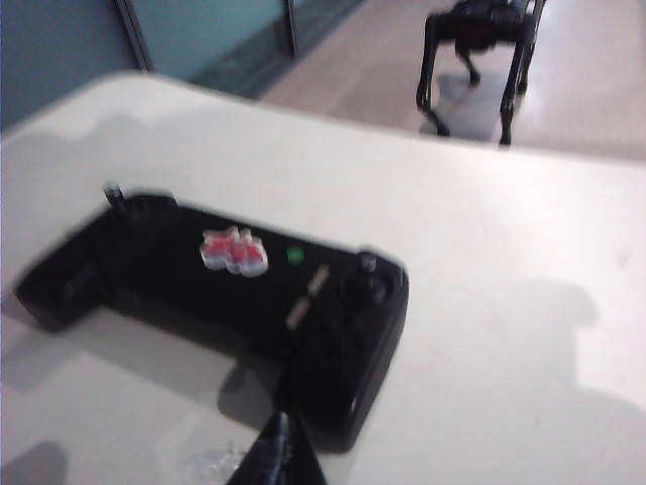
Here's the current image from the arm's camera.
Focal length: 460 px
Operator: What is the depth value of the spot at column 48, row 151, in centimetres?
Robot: 45.1 centimetres
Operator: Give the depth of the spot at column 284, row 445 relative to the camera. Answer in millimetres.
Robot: 92 millimetres
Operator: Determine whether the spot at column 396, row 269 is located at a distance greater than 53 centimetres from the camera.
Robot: nope
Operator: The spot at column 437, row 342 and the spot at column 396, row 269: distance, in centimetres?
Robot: 5.0 centimetres
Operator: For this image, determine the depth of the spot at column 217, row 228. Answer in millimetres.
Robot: 303 millimetres
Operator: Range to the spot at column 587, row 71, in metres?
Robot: 2.120 metres
